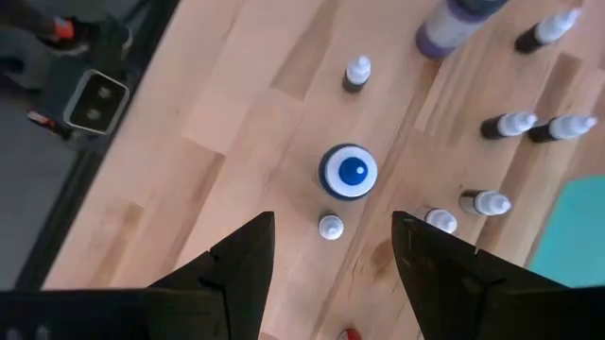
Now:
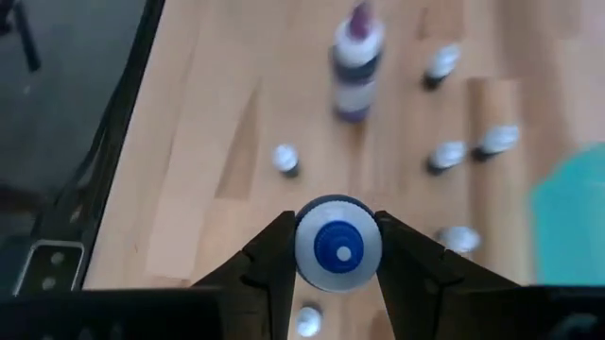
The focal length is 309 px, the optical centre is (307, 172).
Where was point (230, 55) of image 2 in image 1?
out of view
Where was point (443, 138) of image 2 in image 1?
[512, 106]
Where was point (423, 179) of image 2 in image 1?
[475, 139]
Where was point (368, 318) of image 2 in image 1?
[378, 242]
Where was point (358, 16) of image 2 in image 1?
out of view
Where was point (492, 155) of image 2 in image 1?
[550, 140]
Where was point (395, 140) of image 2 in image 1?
[465, 91]
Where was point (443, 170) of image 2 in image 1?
[498, 137]
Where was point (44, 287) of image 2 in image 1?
[90, 117]
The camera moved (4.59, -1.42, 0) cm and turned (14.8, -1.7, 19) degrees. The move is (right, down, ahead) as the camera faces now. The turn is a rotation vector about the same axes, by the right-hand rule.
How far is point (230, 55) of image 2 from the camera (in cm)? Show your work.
Same point in image 1: out of view, so can't triangulate
Depth ~ 30.8 cm
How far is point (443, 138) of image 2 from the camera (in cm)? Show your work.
Same point in image 1: (512, 106)
Lens distortion: small
Corrected for the turn = (512, 106) rotated by (-14.8, 1.7, -19) degrees = (496, 122)
Shift in x = 496 - 443 = 53 px
Pixels from centre = 496 - 307 = 189 px
Depth = (focal length * move right - pixels from centre * move ahead) / shift = (309 * 4.59 - 189 * 0) / 53 = (1418.31 - 0) / 53 = 1418.31 / 53 = 26.8 cm
